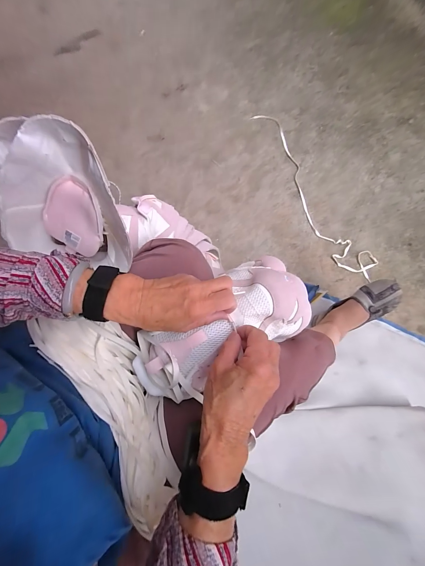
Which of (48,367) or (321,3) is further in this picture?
(321,3)

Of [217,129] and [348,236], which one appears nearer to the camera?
[348,236]

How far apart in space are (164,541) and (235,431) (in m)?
0.11

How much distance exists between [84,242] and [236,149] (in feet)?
2.30

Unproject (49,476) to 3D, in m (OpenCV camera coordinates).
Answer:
(-0.142, 0.169, 0.210)

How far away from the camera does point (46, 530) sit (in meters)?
0.19

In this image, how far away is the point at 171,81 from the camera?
97.6cm

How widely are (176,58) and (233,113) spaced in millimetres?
397

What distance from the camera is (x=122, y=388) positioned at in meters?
0.33

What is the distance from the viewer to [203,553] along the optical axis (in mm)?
190

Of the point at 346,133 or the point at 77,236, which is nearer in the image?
the point at 77,236

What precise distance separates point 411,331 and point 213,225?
677 mm

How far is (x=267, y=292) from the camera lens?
0.30m

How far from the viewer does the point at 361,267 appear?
2.469 ft

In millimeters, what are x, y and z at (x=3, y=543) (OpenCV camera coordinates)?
(-145, 181, 167)

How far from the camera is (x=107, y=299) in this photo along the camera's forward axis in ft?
0.82

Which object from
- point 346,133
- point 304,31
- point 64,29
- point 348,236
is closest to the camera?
point 348,236

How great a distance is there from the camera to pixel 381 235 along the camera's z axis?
0.78m

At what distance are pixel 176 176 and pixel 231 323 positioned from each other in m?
0.69

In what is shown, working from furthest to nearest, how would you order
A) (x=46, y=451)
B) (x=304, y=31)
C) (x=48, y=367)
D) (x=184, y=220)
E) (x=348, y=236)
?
(x=304, y=31)
(x=348, y=236)
(x=184, y=220)
(x=48, y=367)
(x=46, y=451)

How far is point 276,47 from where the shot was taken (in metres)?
0.95

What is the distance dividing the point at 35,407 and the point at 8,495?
0.06 m

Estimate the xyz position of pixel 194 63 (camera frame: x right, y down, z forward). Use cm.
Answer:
(-7.2, -87.4, 95.4)
